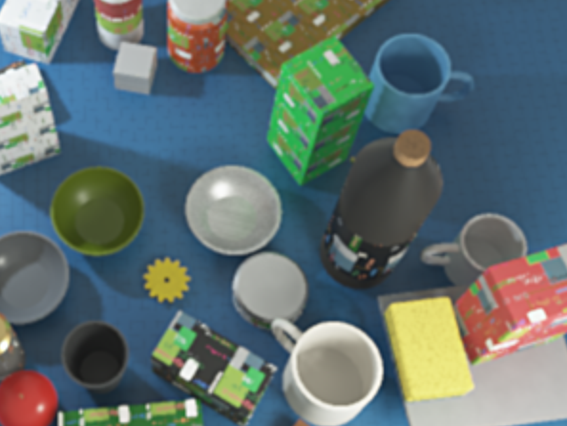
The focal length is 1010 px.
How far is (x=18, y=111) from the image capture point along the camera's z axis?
1.112 m

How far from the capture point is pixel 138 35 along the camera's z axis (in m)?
1.308

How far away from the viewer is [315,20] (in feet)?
4.389

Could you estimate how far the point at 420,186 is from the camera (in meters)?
0.996

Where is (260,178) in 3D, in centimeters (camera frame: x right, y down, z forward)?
(-2.8, -4.2, 123.7)

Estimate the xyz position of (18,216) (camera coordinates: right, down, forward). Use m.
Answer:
(-0.326, 0.007, 1.219)

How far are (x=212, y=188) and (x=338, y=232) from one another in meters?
0.194

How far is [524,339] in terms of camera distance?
1.080 metres

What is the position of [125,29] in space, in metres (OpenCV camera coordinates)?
(-0.201, -0.235, 1.271)

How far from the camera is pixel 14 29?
1.237 meters

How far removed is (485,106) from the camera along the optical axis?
52.69 inches

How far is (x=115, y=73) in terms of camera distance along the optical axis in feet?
4.124

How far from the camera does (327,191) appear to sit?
50.14 inches
